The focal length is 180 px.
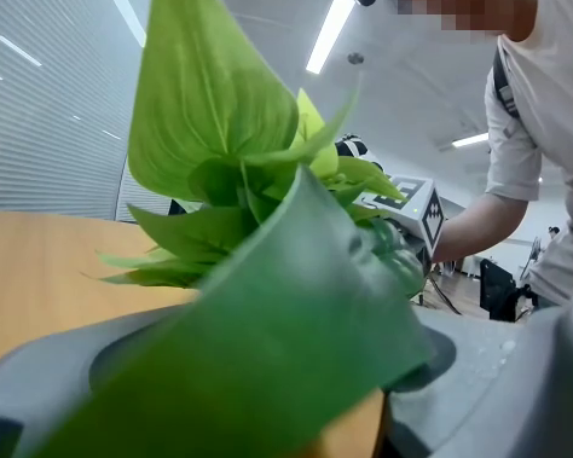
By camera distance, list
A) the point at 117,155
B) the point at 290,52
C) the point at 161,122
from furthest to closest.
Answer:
the point at 290,52 > the point at 117,155 > the point at 161,122

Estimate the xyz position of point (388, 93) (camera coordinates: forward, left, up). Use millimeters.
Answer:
(2124, -1558, 2011)

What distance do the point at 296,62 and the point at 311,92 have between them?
59.7 centimetres

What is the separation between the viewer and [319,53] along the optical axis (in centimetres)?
162.1

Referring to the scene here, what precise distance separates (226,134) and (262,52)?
3318mm

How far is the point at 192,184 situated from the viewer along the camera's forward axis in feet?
0.328

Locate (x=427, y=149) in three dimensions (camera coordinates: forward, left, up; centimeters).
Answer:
(281.0, -271.5, 148.5)

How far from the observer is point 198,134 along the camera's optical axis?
0.093m

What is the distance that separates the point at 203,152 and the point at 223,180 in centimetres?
2.1

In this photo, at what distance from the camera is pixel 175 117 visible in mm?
85

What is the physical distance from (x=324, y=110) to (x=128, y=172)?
10.650 ft

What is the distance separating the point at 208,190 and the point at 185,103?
0.177 ft

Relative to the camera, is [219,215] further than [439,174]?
No

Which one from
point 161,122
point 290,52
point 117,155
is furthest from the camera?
point 290,52

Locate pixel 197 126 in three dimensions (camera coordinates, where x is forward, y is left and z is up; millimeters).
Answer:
(91, 52, 60)

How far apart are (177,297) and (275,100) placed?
0.289 metres

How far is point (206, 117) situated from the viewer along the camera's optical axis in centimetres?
9.1

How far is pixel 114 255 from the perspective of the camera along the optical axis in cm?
27.8

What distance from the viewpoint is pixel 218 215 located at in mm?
103

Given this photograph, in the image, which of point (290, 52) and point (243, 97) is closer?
point (243, 97)

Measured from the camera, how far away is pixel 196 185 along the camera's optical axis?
0.101m

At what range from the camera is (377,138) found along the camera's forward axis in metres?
3.019

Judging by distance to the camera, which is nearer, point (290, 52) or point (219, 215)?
point (219, 215)
